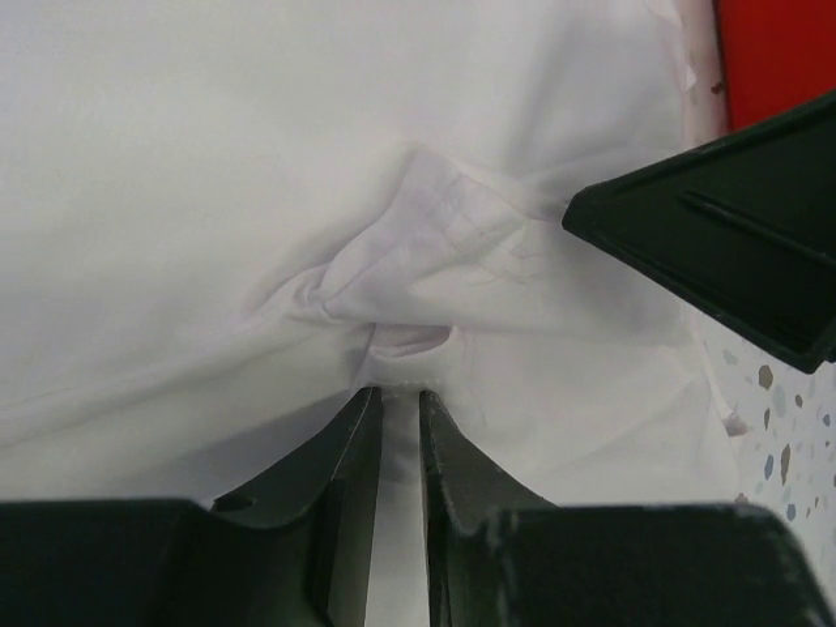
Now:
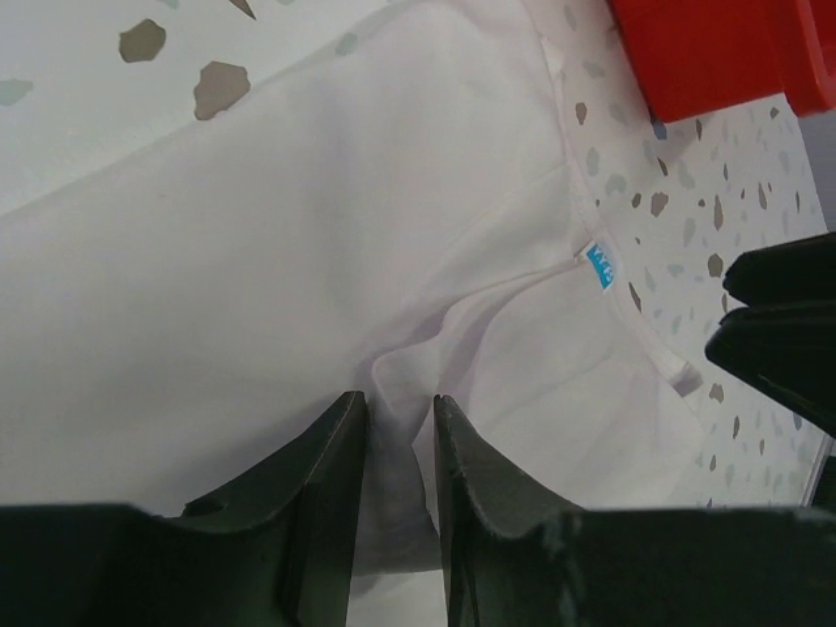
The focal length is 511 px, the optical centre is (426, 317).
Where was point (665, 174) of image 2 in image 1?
hidden
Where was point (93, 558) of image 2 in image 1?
on the gripper
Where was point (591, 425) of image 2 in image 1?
[628, 451]
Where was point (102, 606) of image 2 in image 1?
on the gripper
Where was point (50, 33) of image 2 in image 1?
out of view
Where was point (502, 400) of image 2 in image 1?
[560, 378]
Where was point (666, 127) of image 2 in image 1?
hidden
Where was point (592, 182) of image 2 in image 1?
hidden
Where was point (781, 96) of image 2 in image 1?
out of view
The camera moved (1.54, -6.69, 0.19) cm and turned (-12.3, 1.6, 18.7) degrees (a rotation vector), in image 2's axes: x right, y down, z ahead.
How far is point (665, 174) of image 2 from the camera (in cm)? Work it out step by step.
In image 1: hidden, so can't triangulate
Depth ≈ 28.6 cm
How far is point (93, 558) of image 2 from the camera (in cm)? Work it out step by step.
In image 1: it moves with the camera, so can't triangulate
Depth ≈ 3.1 cm
